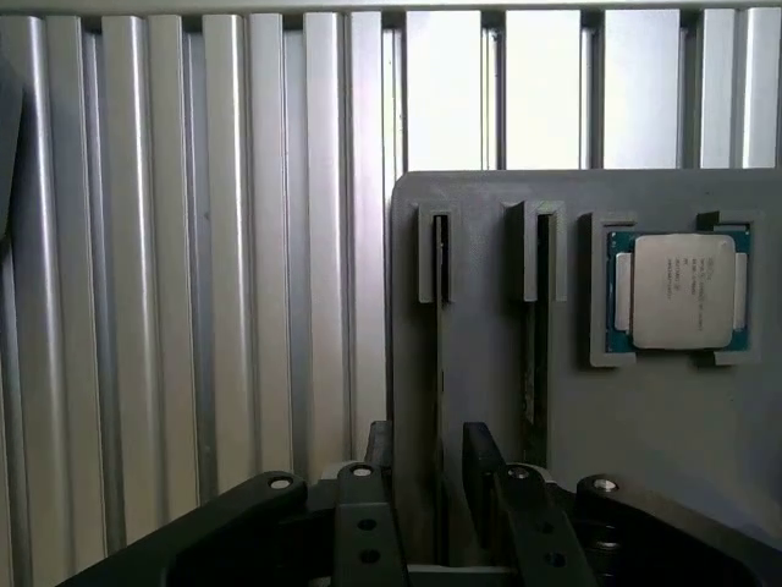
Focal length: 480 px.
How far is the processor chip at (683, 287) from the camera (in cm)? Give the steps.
True size: about 4.2 cm
Edges: (683, 234), (683, 349)
Size in the image = 349 - 234 = 115 px
Distance from the camera = focal length * true size / size in the image = 480 * 4.2 / 115 = 17.5 cm
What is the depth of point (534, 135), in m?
0.192
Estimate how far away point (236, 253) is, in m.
0.195
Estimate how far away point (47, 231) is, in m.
0.194
